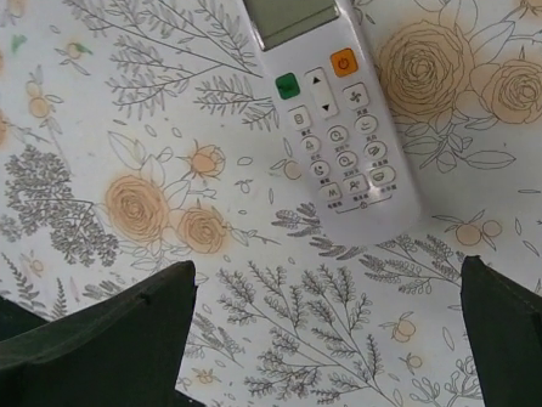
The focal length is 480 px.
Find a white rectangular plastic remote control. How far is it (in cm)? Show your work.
Location: (317, 73)
Edge pixels: (277, 92), (370, 56)
Size in the image = √((370 − 277)² + (92 − 56)²) = 100 px
Actual size ≈ 4.1 cm
Depth = focal length × actual size / size in the image = 480 × 4.1 / 100 = 19.7 cm
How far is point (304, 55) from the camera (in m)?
0.196
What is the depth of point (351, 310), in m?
0.251
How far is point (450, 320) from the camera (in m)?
0.238
